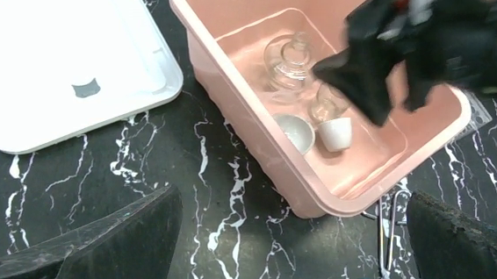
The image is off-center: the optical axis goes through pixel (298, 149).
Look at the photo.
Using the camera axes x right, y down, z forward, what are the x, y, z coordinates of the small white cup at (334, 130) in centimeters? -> (4.5, -2.4, 47.8)
